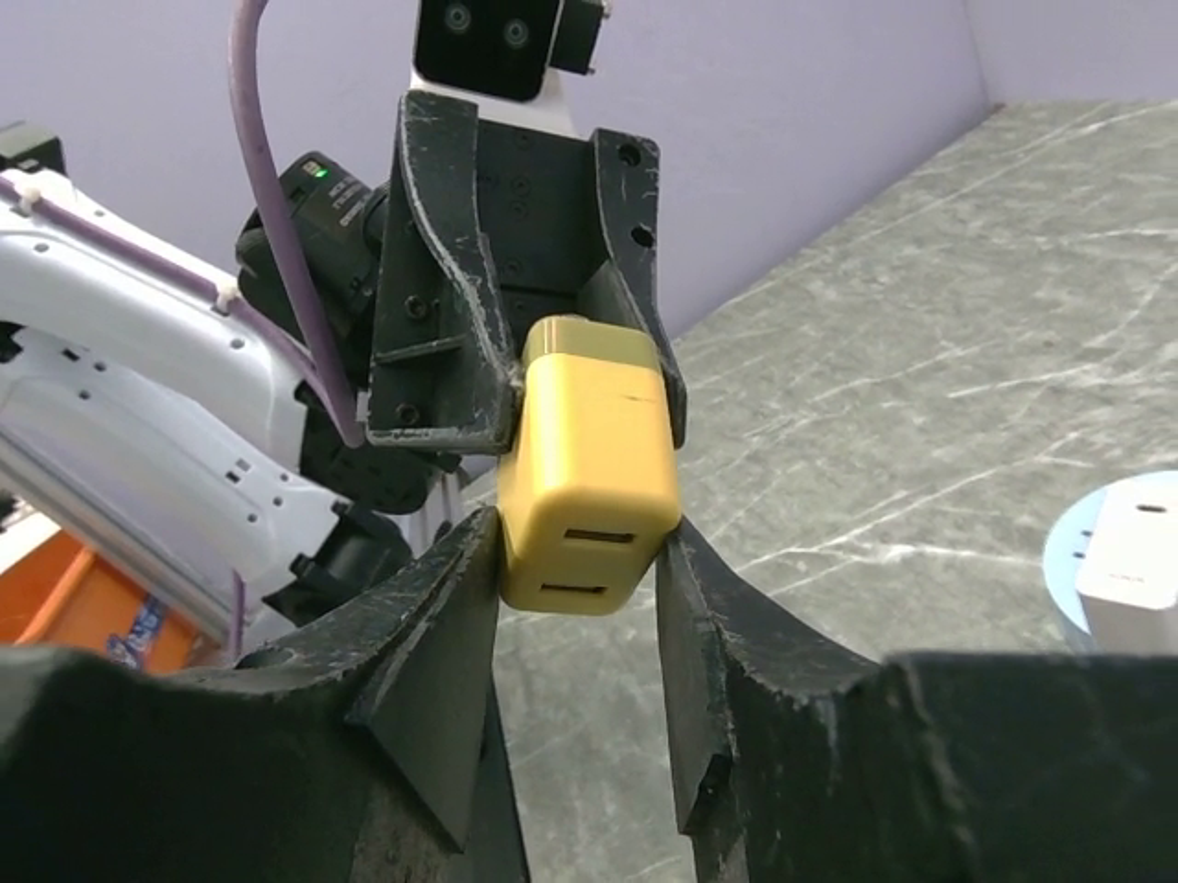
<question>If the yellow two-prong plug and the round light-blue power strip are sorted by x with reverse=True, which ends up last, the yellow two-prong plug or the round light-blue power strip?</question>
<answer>the yellow two-prong plug</answer>
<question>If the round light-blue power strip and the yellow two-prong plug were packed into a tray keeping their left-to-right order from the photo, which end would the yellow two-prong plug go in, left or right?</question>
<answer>left</answer>
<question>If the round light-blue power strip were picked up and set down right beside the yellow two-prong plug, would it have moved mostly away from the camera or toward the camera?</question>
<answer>toward the camera</answer>
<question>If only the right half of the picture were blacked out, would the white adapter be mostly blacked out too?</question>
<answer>yes</answer>
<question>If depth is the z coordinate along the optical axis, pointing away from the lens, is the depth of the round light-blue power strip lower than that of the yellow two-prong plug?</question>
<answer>no</answer>
